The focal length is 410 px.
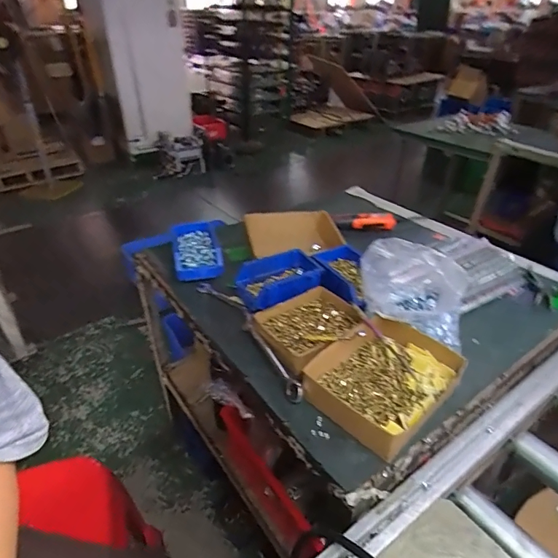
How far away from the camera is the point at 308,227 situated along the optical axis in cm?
111.7

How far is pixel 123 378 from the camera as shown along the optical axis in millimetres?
1726

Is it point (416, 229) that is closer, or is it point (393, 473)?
point (393, 473)

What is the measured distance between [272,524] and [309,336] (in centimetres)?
47.6

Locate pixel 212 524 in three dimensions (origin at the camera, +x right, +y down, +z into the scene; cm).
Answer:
(-19.6, 72.2, 121.6)

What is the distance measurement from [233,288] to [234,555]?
79.3 centimetres

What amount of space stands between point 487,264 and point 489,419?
42.6 cm

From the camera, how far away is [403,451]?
1.862 ft

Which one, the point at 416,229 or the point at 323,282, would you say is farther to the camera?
the point at 416,229

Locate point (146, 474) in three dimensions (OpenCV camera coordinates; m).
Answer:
(-0.430, 0.633, 1.337)

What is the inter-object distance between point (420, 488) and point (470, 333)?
340 mm

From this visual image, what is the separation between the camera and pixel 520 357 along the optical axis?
28.84 inches

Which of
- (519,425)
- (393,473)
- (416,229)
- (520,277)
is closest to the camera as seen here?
(393,473)

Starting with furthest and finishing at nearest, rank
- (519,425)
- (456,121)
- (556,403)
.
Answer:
(456,121) → (556,403) → (519,425)

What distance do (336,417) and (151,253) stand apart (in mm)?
618

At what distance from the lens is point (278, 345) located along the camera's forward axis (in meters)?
0.716

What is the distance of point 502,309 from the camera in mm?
873

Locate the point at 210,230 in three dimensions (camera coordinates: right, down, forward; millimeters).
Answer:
(-165, -117, 998)

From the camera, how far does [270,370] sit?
706mm

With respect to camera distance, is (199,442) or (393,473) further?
(199,442)

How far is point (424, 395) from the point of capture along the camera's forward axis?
620mm

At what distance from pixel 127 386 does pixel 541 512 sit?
1.438m

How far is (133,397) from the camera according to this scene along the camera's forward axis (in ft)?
5.347
